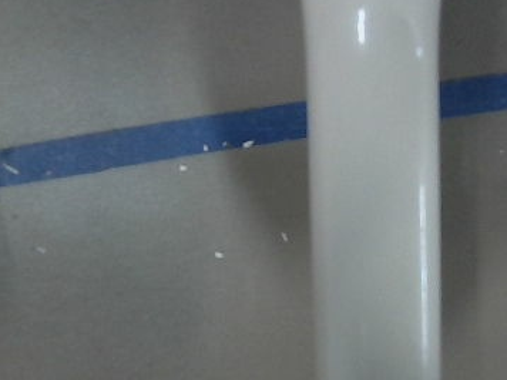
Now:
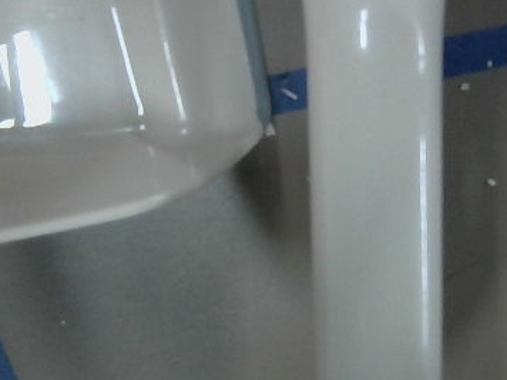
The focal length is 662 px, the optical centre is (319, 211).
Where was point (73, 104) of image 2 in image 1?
out of view
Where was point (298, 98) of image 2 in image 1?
[21, 173]
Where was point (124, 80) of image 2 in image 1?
out of view
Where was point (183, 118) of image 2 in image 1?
out of view
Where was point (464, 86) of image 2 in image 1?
[186, 168]
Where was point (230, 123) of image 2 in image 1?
out of view
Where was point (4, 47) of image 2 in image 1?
out of view
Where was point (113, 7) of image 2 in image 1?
out of view
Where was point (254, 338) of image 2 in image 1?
out of view
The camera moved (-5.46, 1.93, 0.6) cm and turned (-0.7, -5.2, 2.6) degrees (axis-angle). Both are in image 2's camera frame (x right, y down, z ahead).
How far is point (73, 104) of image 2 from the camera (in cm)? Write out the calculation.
In image 1: out of view, so can't triangulate
Depth by eye ≈ 15.8 cm
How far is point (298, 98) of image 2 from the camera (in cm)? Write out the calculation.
In image 1: (21, 173)
Lens distortion: small
With the camera's turn undone = (21, 173) rotated by (0.7, 5.2, -2.6) degrees = (89, 178)
Disparity in x = 89 - 298 = -209 px
Pixels from centre = 89 - 319 = -230 px
Depth = (focal length × move right - pixels from centre × move ahead) / disparity = (662 × (-5.46) - (-230) × 0.6) / (-209) = (-3614.52 - (-138)) / (-209) = -3476.52 / (-209) = 16.6 cm
